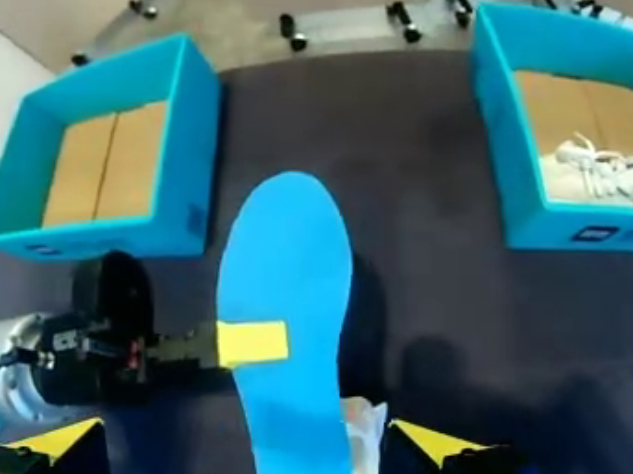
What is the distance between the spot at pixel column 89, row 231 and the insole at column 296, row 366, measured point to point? 13.7 inches
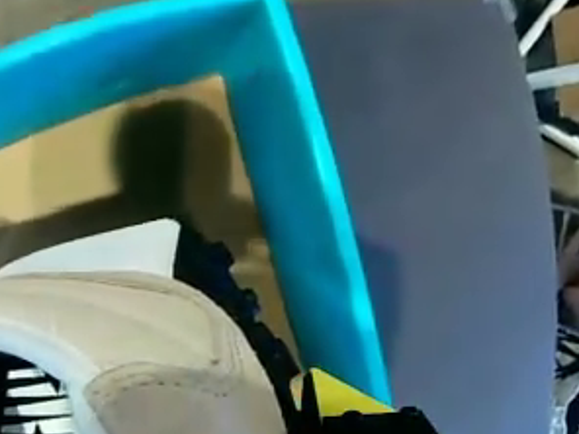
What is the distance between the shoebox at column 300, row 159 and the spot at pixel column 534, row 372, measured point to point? 17.5 inches
